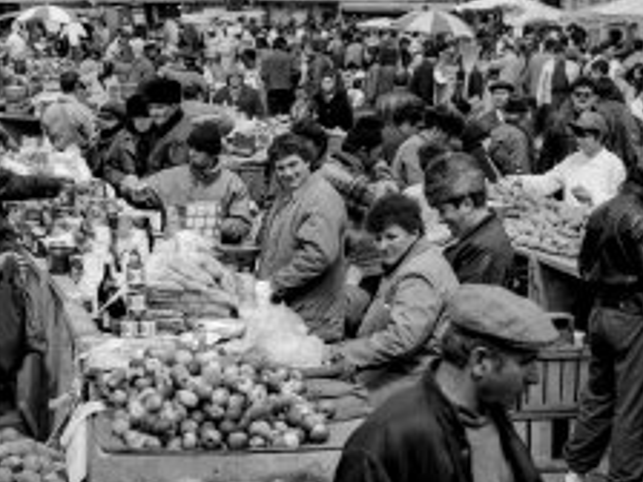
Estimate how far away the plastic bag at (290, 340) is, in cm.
855.9
